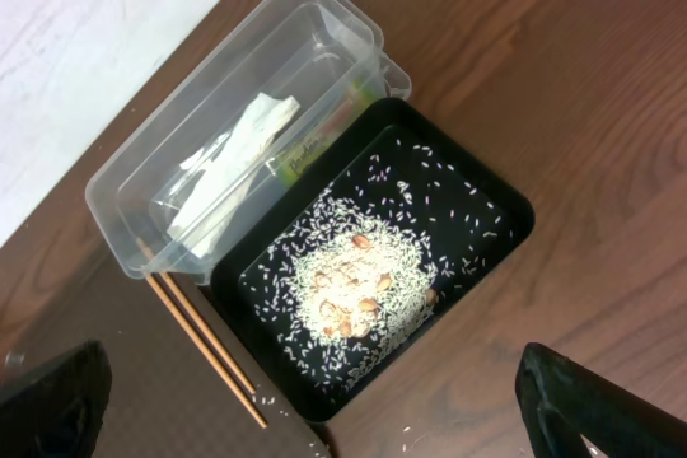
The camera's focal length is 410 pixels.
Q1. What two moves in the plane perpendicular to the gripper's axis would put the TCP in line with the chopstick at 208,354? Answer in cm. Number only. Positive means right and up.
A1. (-11.1, -24.2)

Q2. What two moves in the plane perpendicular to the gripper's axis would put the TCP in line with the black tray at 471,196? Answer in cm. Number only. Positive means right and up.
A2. (15.1, -6.3)

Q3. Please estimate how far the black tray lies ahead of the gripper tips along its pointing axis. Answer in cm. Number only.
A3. 29.3

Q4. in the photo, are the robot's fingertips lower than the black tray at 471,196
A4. yes

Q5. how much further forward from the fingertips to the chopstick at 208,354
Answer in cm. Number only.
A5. 27.9

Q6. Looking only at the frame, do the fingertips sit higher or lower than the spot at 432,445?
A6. higher

